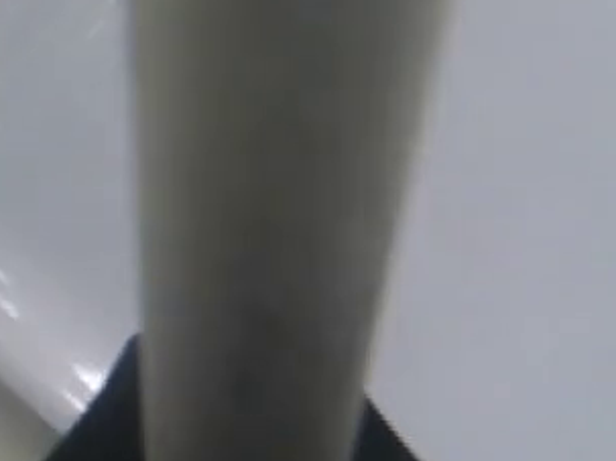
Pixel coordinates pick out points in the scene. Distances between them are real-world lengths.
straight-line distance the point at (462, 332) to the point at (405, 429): 2.4 cm.
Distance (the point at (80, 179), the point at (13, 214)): 1.5 cm.
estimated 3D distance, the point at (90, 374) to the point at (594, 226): 10.0 cm.
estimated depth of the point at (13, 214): 18.7 cm.
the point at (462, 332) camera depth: 20.0 cm.
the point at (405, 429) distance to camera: 20.8 cm.
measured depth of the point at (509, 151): 18.5 cm.
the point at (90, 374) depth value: 19.7 cm.
